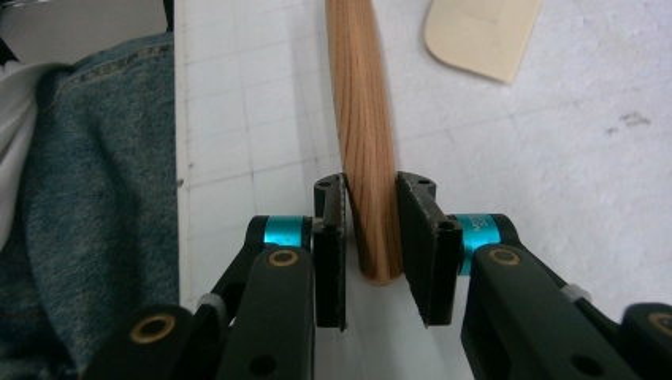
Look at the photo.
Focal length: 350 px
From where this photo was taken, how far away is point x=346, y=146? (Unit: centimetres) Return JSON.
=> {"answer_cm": 9.9}
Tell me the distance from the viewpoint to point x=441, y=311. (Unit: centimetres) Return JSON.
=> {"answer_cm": 7.2}
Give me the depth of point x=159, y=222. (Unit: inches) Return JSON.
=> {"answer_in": 7.4}
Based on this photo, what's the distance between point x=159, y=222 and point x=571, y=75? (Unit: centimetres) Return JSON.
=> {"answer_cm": 20.4}
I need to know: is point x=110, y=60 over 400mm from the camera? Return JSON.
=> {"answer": false}
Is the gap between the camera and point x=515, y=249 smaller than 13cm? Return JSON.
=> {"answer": true}
